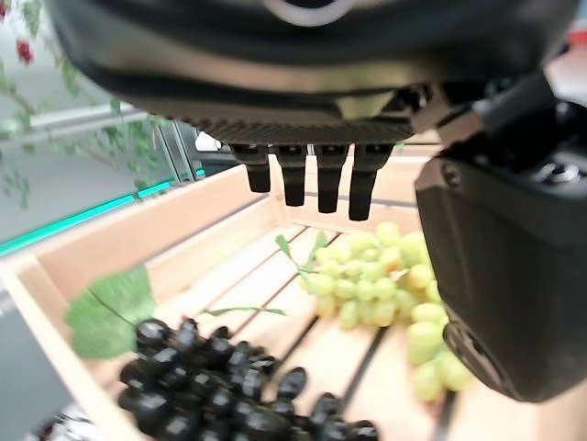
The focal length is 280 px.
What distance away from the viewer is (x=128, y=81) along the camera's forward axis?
0.053m

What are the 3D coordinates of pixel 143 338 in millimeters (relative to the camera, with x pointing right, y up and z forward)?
(-126, -84, 215)

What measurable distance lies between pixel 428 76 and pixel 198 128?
53 millimetres

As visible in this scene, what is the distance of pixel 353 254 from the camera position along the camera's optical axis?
31.1cm

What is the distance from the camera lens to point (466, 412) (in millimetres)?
191

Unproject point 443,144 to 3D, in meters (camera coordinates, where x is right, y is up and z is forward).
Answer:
(0.033, 0.021, 0.069)

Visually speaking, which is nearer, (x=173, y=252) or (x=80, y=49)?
(x=80, y=49)

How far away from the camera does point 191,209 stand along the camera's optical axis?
0.378m

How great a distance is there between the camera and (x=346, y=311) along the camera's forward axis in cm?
28.1

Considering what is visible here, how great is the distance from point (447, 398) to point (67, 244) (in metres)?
0.370

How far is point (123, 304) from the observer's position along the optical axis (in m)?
0.225

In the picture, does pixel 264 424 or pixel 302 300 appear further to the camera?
pixel 302 300

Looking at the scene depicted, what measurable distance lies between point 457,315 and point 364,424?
0.131m

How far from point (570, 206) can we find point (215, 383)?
0.223 metres

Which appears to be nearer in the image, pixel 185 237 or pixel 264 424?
pixel 264 424

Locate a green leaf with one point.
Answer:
(111, 309)

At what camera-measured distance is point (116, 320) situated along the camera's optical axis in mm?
223

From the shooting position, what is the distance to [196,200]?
0.383m
